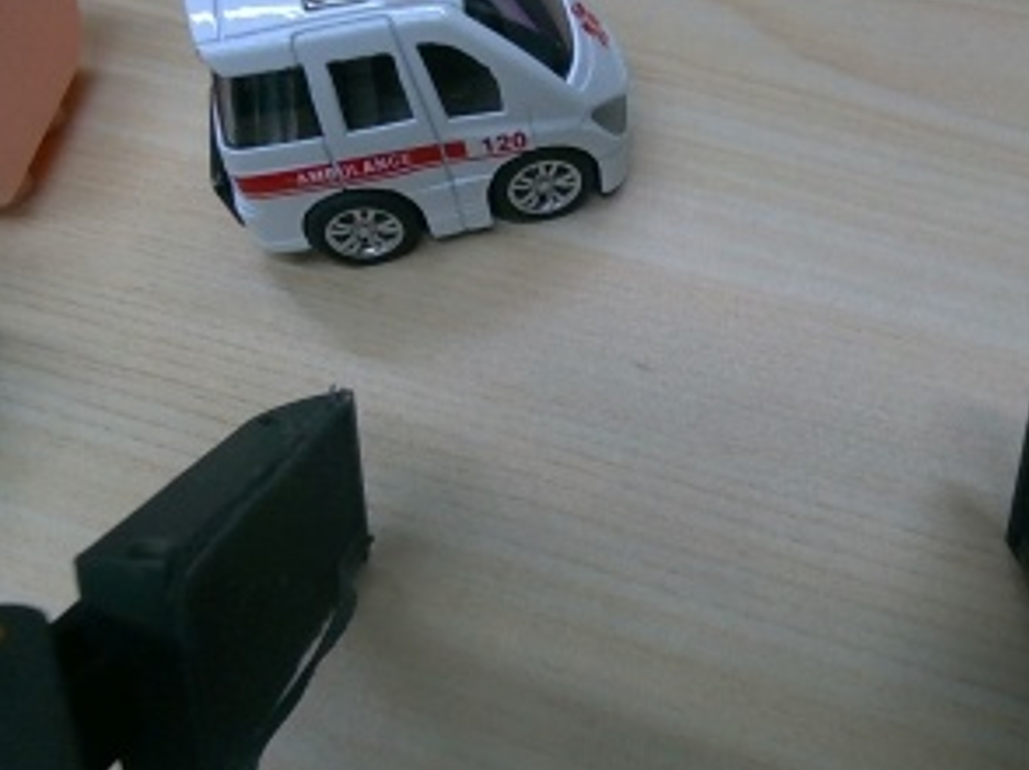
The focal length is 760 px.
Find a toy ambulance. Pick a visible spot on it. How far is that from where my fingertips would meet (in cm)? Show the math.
Where the fingertips would meet: pixel (681, 418), depth ≈ 11.2 cm
Toy ambulance: pixel (418, 71), depth ≈ 9.8 cm
Forward = object depth - fingertip depth = 9.8 - 11.2 = -1.4 cm
Right of the fingertips ≈ -3.5 cm
Down from the fingertips ≈ -4.6 cm
Total distance = sqrt(forward^2 + right^2 + down^2) = sqrt((-1.4)^2 + (-3.5)^2 + (-4.6)^2) = 5.9 cm
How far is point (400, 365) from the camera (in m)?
0.114
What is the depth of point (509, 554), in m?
0.101
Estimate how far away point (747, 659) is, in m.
0.094
